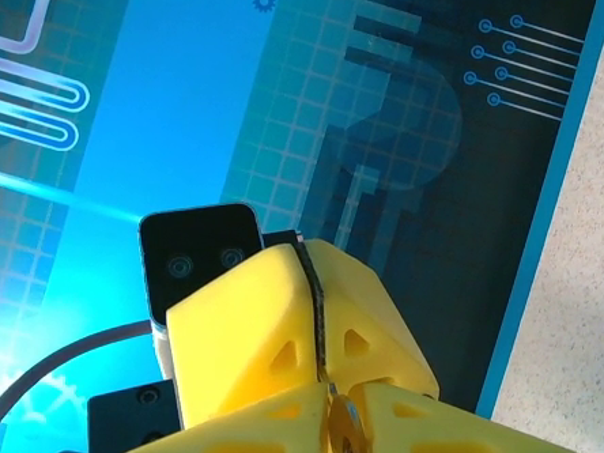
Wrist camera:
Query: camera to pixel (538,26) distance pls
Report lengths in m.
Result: 0.696 m
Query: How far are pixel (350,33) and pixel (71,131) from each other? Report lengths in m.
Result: 0.394 m
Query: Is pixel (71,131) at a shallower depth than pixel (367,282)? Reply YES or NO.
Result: NO
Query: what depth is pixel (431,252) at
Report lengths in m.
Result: 0.722 m
